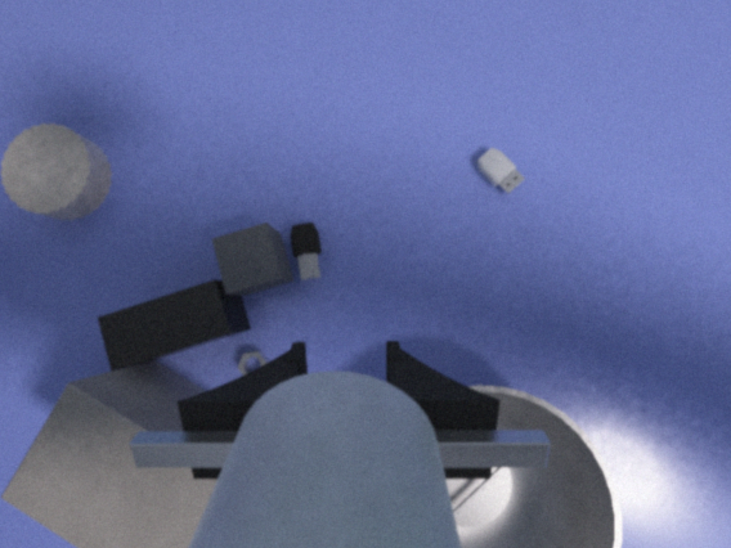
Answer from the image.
depth to pixel (541, 59):
10 in.
camera-to-bowl near (541, 507) distance:
9 in.
the plug near (306, 248) depth (from camera):
9 in.
range to the nut near (246, 359):
9 in.
the block near (252, 260) camera distance:
9 in.
pixel (286, 362) depth value:
6 in.
sensor-to-pixel (41, 98) distance:
10 in.
